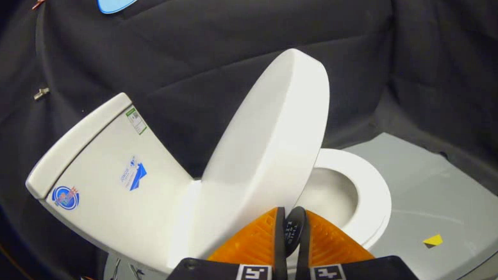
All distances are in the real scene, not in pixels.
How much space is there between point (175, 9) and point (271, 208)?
2.613 feet

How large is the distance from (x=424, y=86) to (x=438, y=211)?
0.63 metres

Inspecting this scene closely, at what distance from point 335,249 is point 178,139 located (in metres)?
0.90

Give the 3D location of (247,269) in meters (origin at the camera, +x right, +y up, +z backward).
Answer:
(-0.004, -0.063, -0.074)

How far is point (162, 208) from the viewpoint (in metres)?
0.41

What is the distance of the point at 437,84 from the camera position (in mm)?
582

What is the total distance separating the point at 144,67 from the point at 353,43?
859mm

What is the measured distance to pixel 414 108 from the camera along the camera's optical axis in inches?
30.45

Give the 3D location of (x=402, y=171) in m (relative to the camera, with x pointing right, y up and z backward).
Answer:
(0.568, -0.151, -0.635)

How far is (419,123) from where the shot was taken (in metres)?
0.77

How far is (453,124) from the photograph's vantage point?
1.855 ft

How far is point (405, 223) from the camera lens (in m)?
0.46

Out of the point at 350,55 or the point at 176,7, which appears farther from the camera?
the point at 350,55

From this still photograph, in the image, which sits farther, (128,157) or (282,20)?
(282,20)

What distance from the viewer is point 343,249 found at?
3.37 inches

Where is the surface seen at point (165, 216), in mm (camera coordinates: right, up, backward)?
(-188, -188, -401)

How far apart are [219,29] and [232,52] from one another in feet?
0.37

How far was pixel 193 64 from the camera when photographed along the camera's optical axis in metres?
0.72

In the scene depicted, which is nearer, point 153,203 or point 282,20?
point 153,203

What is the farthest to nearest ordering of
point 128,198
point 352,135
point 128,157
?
1. point 352,135
2. point 128,157
3. point 128,198

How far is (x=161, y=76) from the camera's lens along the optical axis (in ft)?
2.41

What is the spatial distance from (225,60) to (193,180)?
1.623 feet

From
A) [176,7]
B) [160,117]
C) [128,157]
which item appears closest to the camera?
[128,157]
